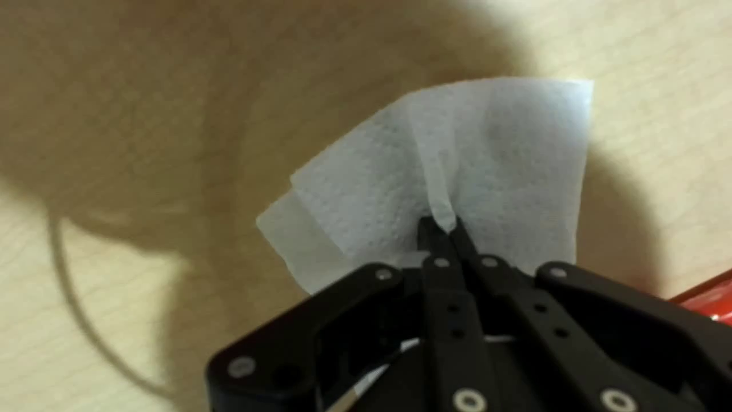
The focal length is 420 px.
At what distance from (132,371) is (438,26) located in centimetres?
20.0

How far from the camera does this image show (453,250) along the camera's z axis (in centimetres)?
14.0

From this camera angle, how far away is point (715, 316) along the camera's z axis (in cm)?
17.4

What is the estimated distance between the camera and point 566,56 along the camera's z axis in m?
0.150

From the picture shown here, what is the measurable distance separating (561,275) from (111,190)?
16.8 centimetres

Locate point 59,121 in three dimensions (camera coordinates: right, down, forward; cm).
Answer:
(-11.9, -3.3, 16.1)

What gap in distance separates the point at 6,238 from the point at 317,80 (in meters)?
0.147

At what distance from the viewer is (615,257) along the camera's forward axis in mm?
173

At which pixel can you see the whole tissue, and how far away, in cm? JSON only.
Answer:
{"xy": [521, 154], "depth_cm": 16.2}

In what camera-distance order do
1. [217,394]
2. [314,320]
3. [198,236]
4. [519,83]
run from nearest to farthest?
[217,394], [314,320], [519,83], [198,236]

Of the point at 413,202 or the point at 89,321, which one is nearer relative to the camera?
the point at 413,202

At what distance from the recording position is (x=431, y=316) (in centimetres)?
9.5

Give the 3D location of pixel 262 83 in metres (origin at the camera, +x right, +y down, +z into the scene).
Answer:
(-0.039, -0.046, 0.155)

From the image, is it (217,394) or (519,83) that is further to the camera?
(519,83)

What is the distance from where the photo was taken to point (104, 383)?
0.198 metres

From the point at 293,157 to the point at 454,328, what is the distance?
0.098 meters

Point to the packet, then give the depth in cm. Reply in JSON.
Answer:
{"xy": [709, 299], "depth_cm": 17.3}

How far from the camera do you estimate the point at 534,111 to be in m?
0.157

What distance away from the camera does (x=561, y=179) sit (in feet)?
0.533
